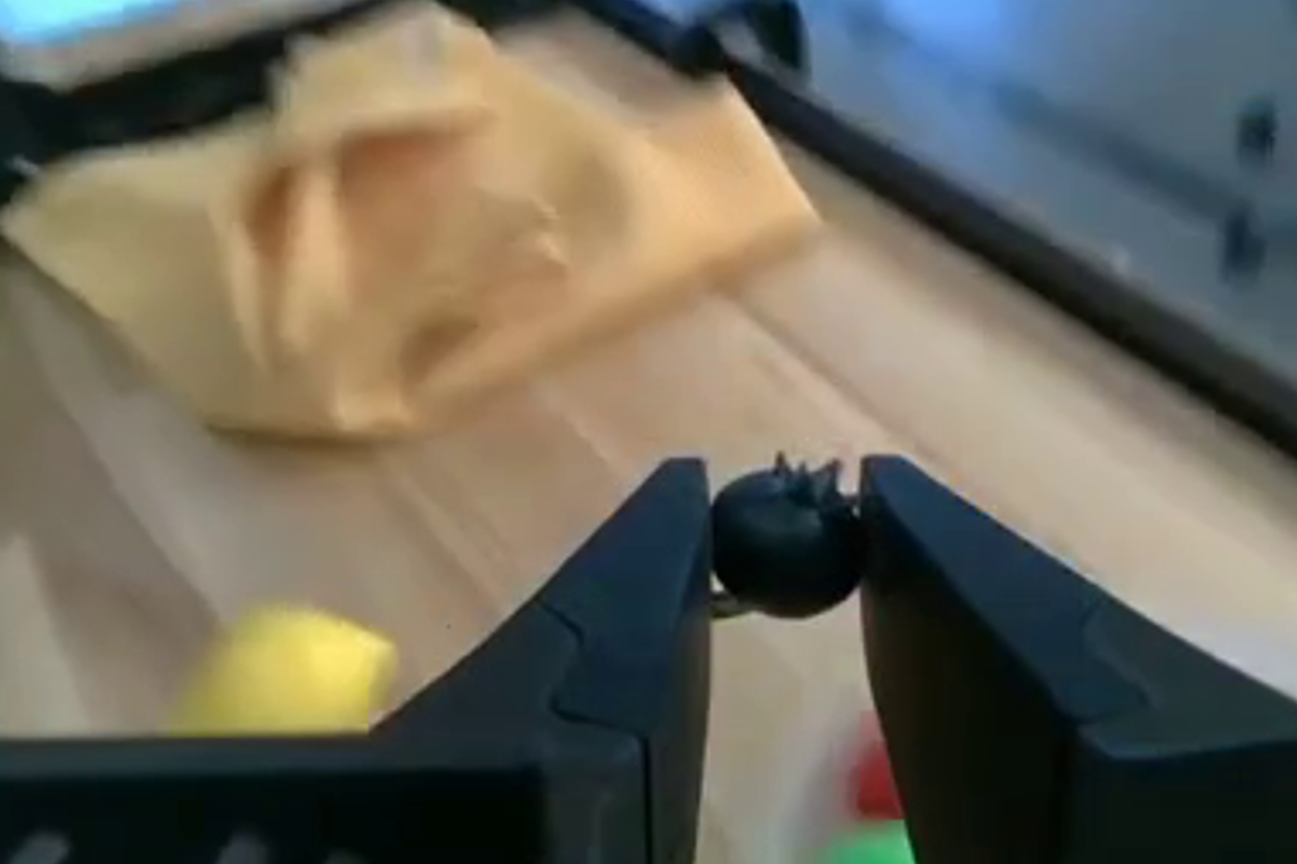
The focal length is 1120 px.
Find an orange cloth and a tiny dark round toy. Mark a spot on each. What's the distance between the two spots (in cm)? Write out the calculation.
Orange cloth: pixel (339, 257), depth ≈ 43.7 cm
Tiny dark round toy: pixel (786, 517), depth ≈ 10.2 cm
Gap in the image plane ≈ 15.3 cm
Depth gap = 43.7 - 10.2 = 33.5 cm
Total distance = sqrt(gap in the image plane^2 + depth gap^2) = sqrt(15.3^2 + 33.5^2) = 36.8 cm
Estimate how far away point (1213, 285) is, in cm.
176.6
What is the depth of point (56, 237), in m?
0.509
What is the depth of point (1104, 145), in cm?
209.1
